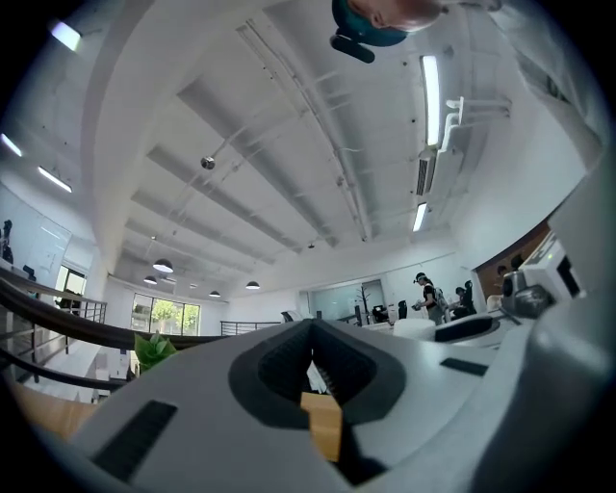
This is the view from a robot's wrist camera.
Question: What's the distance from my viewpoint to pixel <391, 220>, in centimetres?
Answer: ~426.5 cm

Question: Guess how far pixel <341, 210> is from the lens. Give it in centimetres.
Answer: ~389.4 cm

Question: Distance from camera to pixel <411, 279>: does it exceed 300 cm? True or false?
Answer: true

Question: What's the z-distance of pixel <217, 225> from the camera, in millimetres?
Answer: ~3971 mm

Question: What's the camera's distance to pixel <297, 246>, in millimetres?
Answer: ~5545 mm

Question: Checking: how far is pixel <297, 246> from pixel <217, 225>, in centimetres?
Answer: ~291.8 cm

